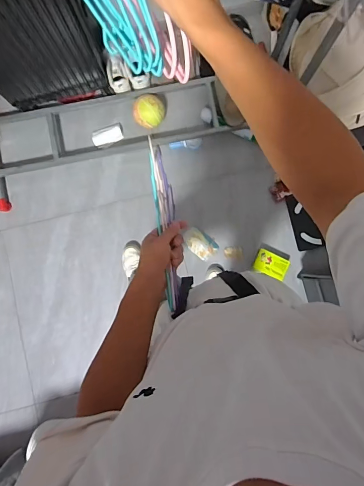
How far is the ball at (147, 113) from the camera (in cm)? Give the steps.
Edges: (149, 93), (149, 129)
Physical size ≈ 16.7 cm
Size in the image = 129 − 93 = 36 px
Focal length ≈ 330 px
Distance from the camera = focal length × physical size / size in the image = 330 × 16.7 / 36 = 153.1 cm
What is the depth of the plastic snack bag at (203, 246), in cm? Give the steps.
Edges: (184, 230), (213, 255)
Physical size ≈ 17.7 cm
Size in the image = √((213 − 184)² + (255 − 230)²) = 38 px
Distance from the camera = focal length × physical size / size in the image = 330 × 17.7 / 38 = 153.7 cm
